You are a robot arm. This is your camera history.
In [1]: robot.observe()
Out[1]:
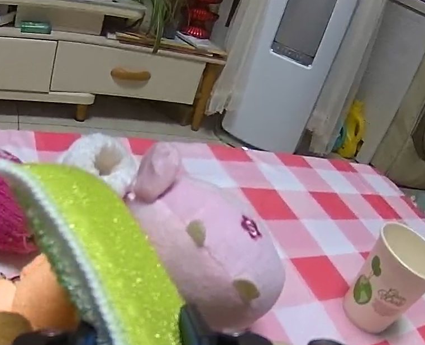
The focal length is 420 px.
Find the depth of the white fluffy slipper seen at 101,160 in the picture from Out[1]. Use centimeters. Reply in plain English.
Roughly 32.0 cm.
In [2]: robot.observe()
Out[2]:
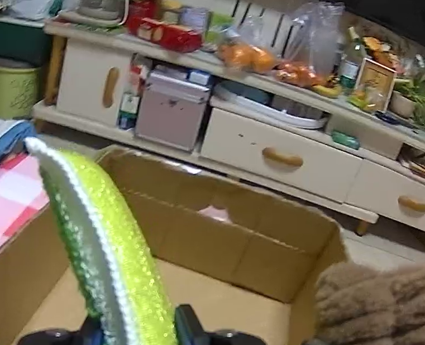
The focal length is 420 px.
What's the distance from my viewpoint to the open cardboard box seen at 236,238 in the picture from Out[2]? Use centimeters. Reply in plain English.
About 34.3 cm from the camera.
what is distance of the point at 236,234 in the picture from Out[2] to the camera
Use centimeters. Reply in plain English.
The camera is 34.2 cm from the point at 236,234 in the picture from Out[2].
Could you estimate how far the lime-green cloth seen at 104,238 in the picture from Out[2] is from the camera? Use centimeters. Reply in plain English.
Its depth is about 11.7 cm.
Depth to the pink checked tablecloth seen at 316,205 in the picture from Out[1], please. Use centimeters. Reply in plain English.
Somewhere near 46.6 cm.
